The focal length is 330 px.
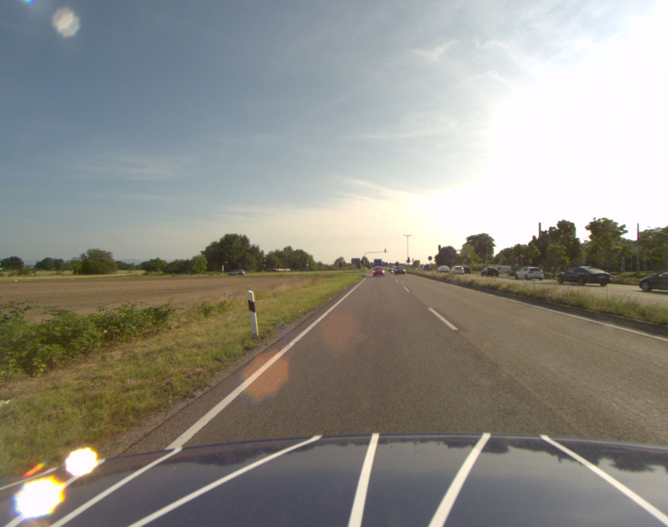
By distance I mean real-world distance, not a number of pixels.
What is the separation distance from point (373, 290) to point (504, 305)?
10570 mm

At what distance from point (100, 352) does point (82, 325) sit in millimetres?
792

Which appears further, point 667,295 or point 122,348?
point 667,295

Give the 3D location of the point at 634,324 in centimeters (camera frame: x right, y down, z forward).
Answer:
(692, 140, 668)

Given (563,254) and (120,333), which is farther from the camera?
(563,254)

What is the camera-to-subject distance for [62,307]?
75.1ft

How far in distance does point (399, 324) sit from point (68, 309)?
21.3 meters

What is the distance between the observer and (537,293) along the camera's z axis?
38.0ft

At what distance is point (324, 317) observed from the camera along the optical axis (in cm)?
1100

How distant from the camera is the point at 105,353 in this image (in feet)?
29.2

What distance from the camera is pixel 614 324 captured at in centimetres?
707

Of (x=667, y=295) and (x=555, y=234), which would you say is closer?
(x=667, y=295)

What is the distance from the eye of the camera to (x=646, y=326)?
6.40 m

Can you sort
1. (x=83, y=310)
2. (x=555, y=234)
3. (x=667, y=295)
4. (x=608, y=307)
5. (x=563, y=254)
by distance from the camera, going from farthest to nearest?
(x=555, y=234), (x=563, y=254), (x=83, y=310), (x=667, y=295), (x=608, y=307)

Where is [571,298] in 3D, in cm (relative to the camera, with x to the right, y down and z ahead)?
(778, 115, 976)

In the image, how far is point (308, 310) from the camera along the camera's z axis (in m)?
12.6

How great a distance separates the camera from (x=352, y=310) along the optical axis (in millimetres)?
12577

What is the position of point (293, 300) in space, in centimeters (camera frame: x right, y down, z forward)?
(-190, 190, 1689)

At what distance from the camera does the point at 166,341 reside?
9.02 meters

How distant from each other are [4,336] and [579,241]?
55.4m

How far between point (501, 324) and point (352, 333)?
4.16m

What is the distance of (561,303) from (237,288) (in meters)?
30.5

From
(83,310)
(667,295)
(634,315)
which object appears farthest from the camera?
(83,310)
